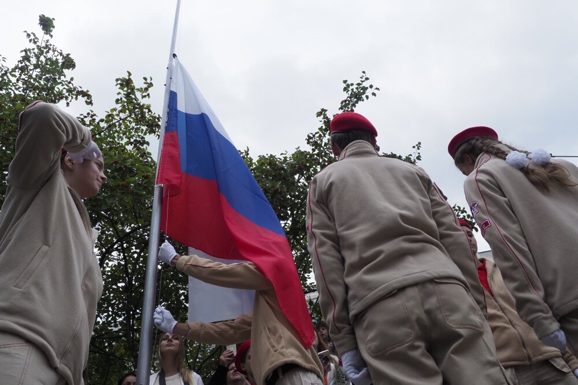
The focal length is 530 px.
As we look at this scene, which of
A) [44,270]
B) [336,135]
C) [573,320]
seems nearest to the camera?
[44,270]

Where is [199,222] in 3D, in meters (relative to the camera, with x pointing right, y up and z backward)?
(-0.76, -0.26, -4.46)

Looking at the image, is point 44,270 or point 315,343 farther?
point 315,343

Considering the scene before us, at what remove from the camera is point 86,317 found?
2.37 m

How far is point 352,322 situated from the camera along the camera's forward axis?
8.48 ft

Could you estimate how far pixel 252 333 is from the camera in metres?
3.92

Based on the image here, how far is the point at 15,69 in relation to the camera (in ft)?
31.3

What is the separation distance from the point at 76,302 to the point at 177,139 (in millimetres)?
2500

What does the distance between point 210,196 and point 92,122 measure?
16.2 ft

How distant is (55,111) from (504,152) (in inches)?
108

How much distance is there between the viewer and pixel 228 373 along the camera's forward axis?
5.12 meters

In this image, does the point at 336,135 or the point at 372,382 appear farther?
the point at 336,135

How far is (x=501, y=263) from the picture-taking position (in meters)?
3.01

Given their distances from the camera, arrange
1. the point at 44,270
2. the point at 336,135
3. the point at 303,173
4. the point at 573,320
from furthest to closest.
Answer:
the point at 303,173 > the point at 336,135 > the point at 573,320 > the point at 44,270

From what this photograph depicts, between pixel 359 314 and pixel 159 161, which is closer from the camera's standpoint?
pixel 359 314

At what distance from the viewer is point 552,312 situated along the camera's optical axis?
284cm

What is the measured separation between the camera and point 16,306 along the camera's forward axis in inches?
80.2

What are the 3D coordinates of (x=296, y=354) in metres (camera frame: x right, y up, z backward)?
(0.05, -1.14, -3.70)

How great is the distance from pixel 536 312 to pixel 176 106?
335cm

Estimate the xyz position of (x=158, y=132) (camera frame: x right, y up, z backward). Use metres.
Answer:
(-2.35, 1.08, -9.48)

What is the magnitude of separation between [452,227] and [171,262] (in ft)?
7.78

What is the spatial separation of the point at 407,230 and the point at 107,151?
6.39 m

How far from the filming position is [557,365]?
3.39 metres
